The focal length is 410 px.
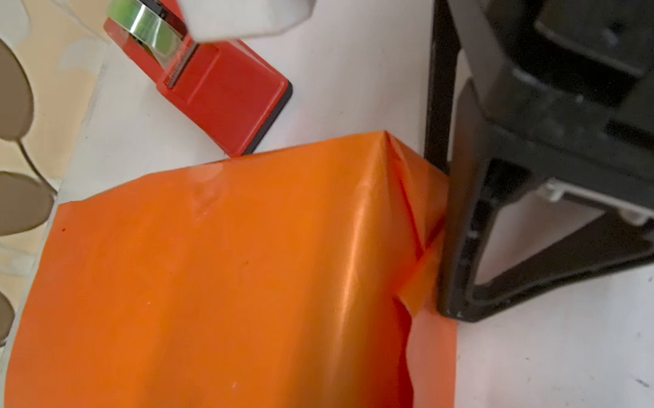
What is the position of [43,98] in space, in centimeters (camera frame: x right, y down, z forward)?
(-32.5, -11.1, 50.1)

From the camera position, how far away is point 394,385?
0.380ft

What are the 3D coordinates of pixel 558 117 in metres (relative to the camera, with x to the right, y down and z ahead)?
(0.043, -0.015, 0.074)

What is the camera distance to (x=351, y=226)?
121 millimetres

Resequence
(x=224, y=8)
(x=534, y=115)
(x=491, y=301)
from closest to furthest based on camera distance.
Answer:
(x=534, y=115), (x=224, y=8), (x=491, y=301)

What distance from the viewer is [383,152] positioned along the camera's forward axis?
0.418ft

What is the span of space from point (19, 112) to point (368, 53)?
1.419 ft

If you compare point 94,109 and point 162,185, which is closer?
point 162,185

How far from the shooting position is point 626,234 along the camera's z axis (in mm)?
102

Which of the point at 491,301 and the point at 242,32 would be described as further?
the point at 491,301

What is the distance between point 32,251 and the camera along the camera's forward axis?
48.9cm

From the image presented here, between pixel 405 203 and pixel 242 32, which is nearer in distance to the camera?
pixel 242 32

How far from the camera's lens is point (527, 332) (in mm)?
150

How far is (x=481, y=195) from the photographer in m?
0.10

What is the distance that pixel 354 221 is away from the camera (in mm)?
121

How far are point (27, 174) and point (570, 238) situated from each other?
21.85 inches

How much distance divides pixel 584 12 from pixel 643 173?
3.2 cm

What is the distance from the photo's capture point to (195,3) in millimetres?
104

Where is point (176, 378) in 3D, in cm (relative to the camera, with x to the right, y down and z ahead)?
(-5.3, 5.8, 14.2)

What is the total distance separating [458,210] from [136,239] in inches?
6.00

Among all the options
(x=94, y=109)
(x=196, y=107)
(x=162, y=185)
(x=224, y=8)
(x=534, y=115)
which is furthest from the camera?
(x=94, y=109)

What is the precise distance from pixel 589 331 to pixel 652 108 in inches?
3.78

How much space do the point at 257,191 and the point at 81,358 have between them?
11.4 centimetres
